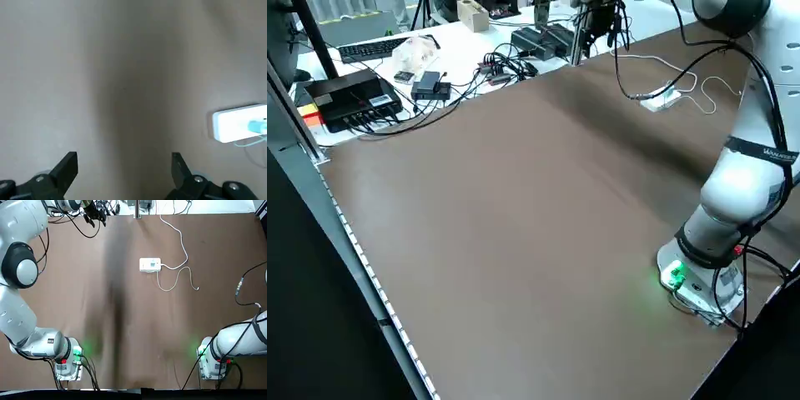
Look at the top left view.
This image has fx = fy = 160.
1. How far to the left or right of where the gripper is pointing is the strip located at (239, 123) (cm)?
30.7 cm to the right.
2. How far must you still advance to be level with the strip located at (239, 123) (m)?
0.308 m.
